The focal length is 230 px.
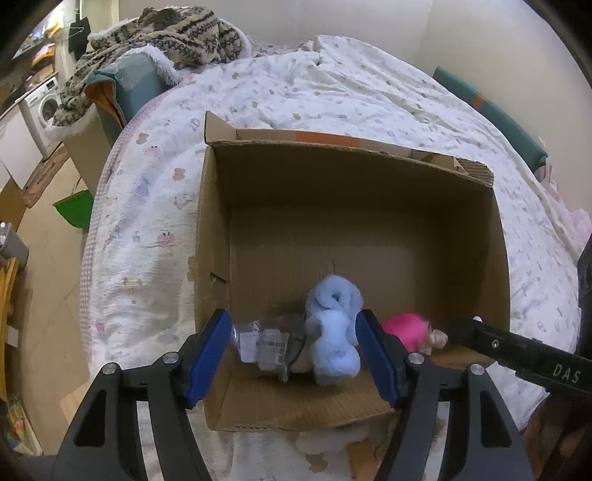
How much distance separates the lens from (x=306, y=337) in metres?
0.179

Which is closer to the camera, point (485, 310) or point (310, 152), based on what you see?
point (310, 152)

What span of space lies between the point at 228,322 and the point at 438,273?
261mm

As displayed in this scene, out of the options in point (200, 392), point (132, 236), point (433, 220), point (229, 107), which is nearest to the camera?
point (200, 392)

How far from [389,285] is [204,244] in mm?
199

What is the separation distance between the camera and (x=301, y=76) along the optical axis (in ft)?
2.082

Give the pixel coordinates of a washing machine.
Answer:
(44, 105)

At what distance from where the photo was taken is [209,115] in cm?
13.7

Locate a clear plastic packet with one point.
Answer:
(264, 349)

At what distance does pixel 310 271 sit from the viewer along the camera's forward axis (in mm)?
228

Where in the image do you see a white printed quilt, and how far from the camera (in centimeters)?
(333, 92), 59.2 centimeters

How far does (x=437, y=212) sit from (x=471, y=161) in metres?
0.086

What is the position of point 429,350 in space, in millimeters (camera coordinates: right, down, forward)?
(147, 107, 198)

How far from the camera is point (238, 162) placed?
0.153 metres

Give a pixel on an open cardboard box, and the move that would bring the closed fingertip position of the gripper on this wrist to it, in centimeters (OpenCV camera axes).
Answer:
(355, 207), offset (7.0, -8.5, 11.5)

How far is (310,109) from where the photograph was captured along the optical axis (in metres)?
0.502

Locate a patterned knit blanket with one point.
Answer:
[162, 40]

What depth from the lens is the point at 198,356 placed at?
0.075 metres

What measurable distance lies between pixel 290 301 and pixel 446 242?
8.61 inches

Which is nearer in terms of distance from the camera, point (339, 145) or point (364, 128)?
point (339, 145)

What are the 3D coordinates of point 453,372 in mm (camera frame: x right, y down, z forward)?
(62, 47, 63)

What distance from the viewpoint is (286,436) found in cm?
16.1
